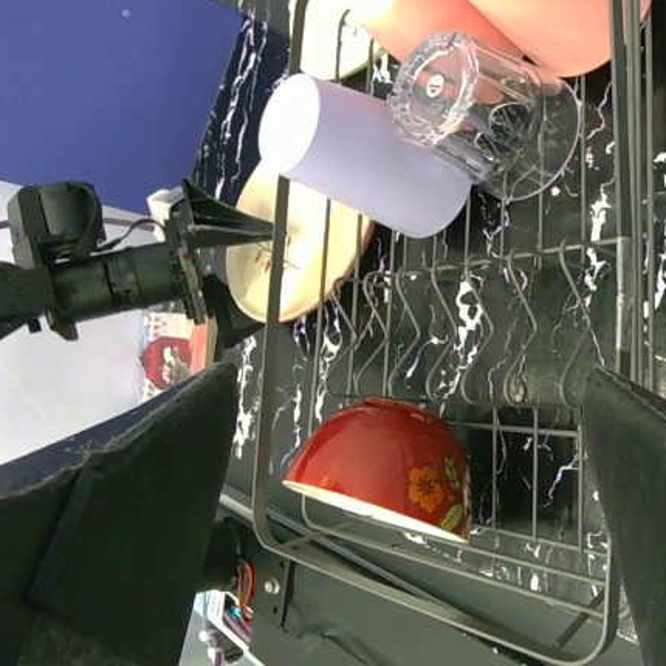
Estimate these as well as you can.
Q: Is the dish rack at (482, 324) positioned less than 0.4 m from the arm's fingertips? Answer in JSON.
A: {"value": true}
